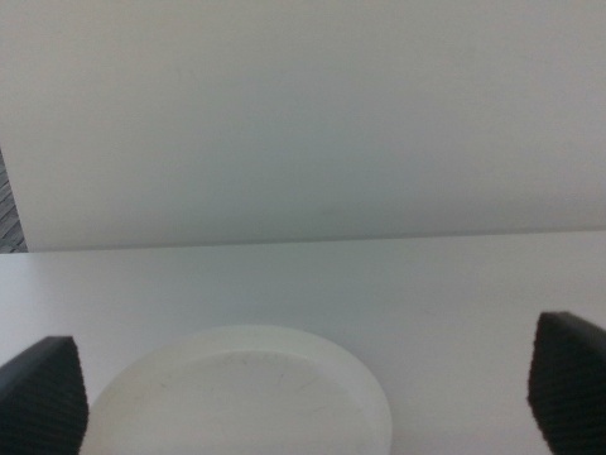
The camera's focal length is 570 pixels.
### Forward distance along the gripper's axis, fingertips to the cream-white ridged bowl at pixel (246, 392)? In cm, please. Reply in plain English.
21.7cm forward.

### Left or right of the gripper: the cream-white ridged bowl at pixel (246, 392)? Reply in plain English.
I'd say left.

